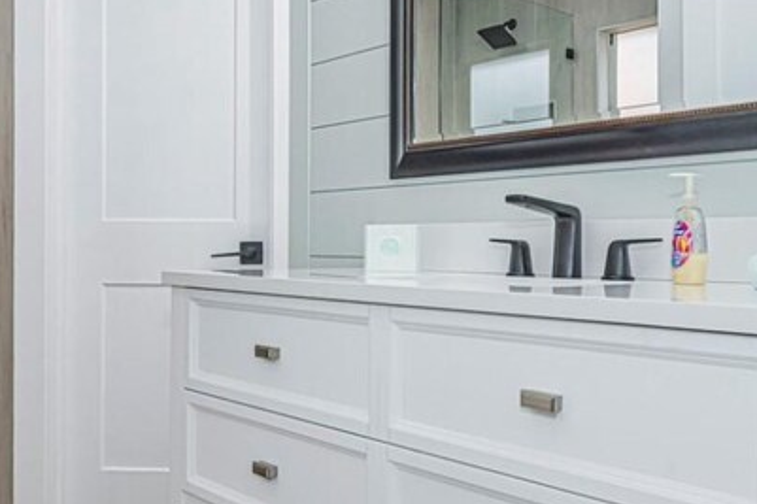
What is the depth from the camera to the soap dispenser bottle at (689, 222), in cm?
119.2
